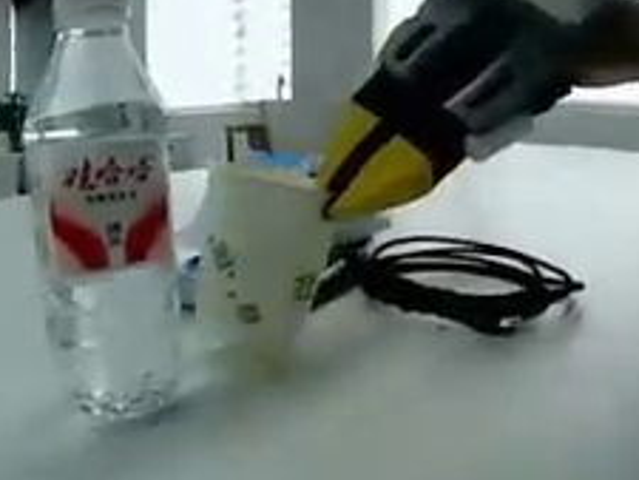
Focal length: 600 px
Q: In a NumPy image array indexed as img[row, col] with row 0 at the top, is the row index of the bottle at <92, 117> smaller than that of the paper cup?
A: yes
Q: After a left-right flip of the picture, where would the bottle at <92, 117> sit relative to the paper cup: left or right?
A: right
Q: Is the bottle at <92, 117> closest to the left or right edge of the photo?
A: left
